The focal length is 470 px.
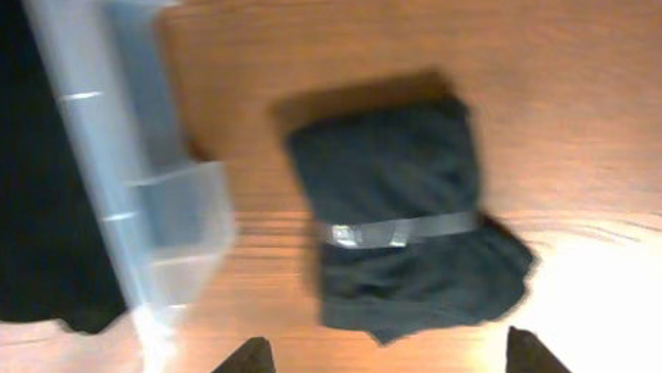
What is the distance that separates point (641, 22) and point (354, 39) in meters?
0.176

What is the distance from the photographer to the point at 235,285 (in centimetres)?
36.2

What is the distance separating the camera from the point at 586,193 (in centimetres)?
29.9

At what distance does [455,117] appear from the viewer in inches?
10.63

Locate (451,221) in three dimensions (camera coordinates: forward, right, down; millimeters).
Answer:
(281, 74, 21)

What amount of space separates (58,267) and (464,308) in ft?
0.753

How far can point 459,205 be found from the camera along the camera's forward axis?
27.9cm

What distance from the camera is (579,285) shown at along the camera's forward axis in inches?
12.38

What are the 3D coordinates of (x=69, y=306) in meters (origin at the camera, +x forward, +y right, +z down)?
(0.245, -0.131, 0.061)

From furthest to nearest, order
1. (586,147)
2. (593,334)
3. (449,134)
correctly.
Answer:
(593,334) → (586,147) → (449,134)

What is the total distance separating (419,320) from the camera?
1.009 feet

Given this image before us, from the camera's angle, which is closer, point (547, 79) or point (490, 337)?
point (547, 79)

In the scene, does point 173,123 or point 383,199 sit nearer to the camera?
point 383,199

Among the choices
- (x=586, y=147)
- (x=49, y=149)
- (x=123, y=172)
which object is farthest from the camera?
(x=586, y=147)

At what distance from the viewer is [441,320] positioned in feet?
0.995

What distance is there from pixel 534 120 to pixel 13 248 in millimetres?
302

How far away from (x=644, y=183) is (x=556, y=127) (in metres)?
0.070

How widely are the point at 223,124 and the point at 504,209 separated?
0.202 metres

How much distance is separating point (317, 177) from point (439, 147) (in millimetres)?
79

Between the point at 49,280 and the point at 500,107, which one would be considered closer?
the point at 49,280

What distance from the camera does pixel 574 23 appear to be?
0.276 m

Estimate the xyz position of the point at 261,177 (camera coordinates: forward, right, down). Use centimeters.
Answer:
(33.7, -4.8, -0.6)

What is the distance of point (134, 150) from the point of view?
0.210 meters
